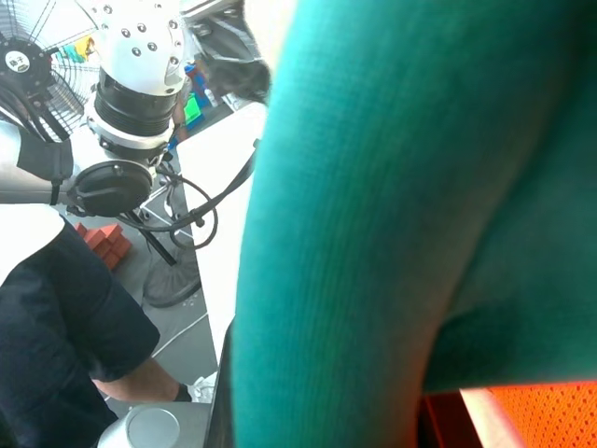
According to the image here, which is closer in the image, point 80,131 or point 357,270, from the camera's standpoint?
point 357,270

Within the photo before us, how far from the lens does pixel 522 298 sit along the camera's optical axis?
6.8cm

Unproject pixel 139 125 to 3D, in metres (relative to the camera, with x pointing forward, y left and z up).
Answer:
(0.268, 0.113, 0.072)

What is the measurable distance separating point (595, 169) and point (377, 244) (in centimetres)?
3.8

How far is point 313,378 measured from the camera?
0.063 meters

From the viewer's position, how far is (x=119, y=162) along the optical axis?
28.5 centimetres

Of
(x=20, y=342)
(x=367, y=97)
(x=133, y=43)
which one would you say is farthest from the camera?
(x=20, y=342)

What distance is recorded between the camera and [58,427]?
0.559m

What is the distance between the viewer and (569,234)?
0.064 m

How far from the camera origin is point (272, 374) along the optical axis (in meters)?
0.064

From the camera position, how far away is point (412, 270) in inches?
2.48

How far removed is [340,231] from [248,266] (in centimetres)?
1.8

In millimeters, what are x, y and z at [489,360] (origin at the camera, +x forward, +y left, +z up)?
(71, -38, -27)

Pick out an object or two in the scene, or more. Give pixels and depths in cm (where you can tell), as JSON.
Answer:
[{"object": "fan", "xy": [37, 65]}, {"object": "teal strap", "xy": [373, 234], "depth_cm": 6.1}]

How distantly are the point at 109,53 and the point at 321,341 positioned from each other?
0.772 feet

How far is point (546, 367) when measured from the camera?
7.0 cm

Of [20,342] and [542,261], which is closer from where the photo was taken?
[542,261]

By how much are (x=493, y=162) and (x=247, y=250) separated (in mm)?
44
